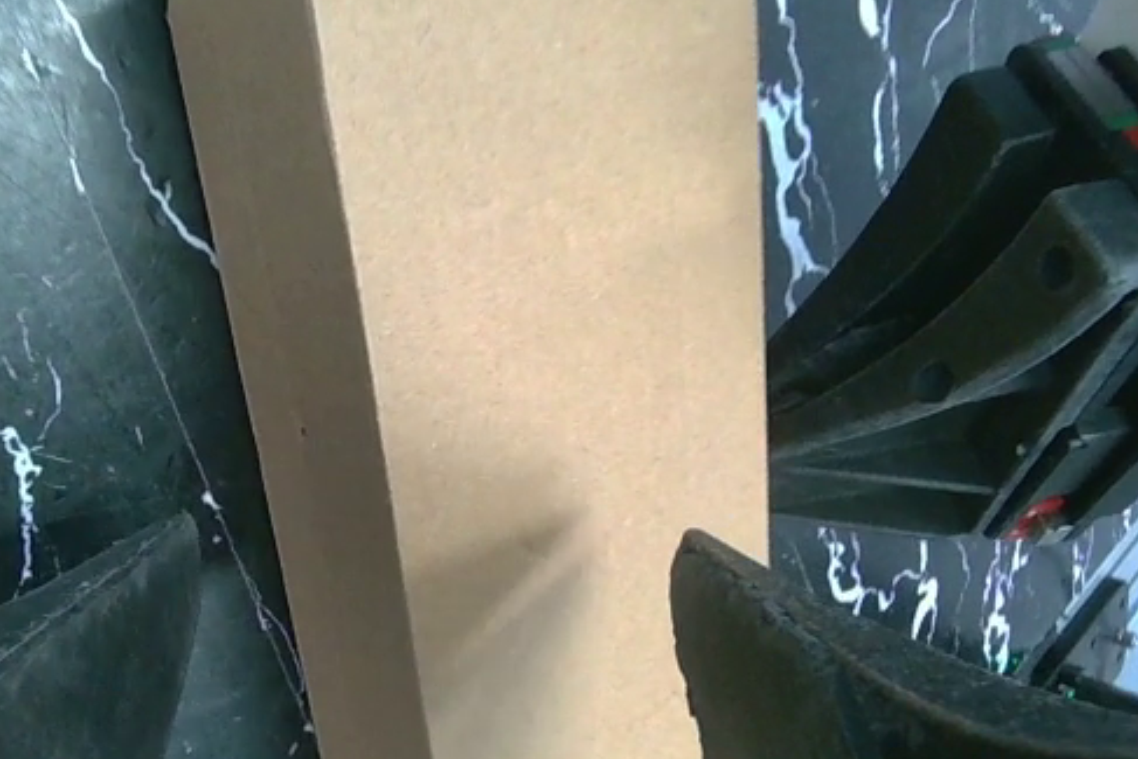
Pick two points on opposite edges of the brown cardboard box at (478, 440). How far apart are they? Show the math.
Actual size: about 10.2 cm
Opposite edges: (259, 449), (761, 429)
Size in pixels = sqrt((761 - 259)^2 + (449 - 429)^2) = 502 px
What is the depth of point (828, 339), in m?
0.206
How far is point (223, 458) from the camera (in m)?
0.178
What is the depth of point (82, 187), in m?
0.153
